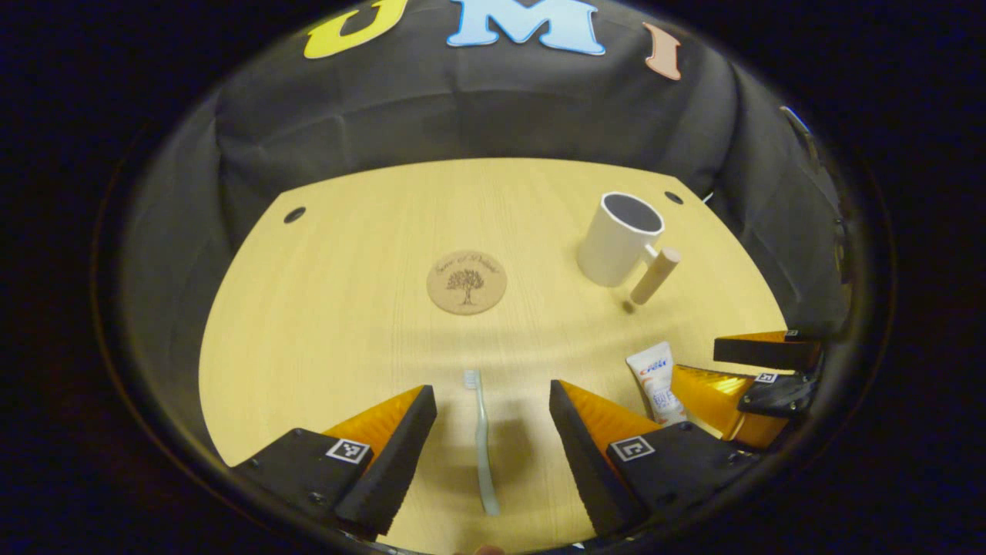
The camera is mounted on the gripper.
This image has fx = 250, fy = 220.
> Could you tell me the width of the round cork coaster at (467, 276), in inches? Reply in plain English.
The width of the round cork coaster at (467, 276) is 3.7in.
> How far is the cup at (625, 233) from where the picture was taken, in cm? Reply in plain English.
Measured from the camera, the cup at (625, 233) is 22.0cm away.
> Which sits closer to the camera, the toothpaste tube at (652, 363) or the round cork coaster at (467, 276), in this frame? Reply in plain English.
Of the toothpaste tube at (652, 363) and the round cork coaster at (467, 276), the camera is closer to the toothpaste tube.
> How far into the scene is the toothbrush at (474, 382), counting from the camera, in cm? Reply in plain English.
In camera coordinates, the toothbrush at (474, 382) has a depth of 21.7cm.
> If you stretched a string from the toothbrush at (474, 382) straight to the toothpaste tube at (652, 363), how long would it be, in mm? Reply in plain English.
distance from the toothbrush at (474, 382) to the toothpaste tube at (652, 363) is roughly 186mm
